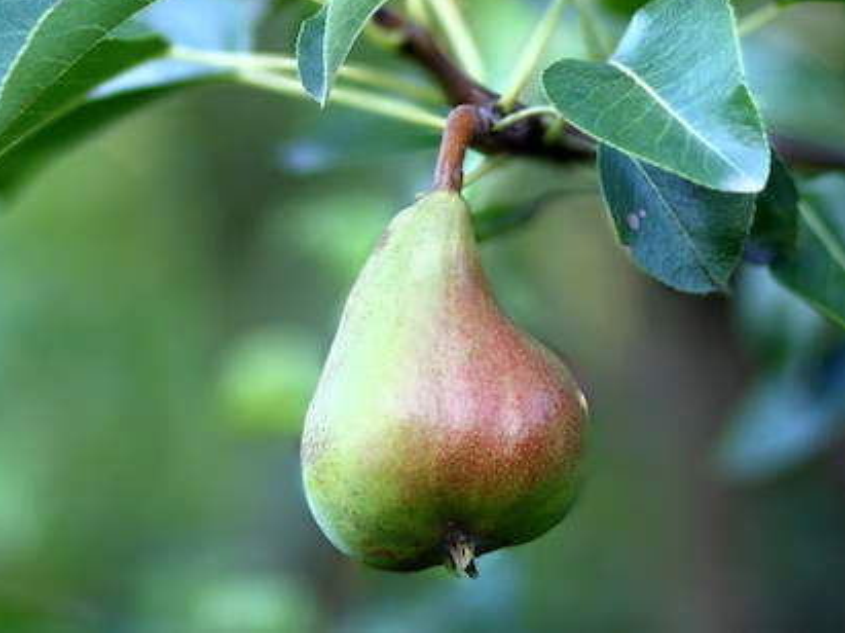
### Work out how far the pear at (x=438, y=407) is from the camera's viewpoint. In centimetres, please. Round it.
43

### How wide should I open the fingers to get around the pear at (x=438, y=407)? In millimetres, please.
50

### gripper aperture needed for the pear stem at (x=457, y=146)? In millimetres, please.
5

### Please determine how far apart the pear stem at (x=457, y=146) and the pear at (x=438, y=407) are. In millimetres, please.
55

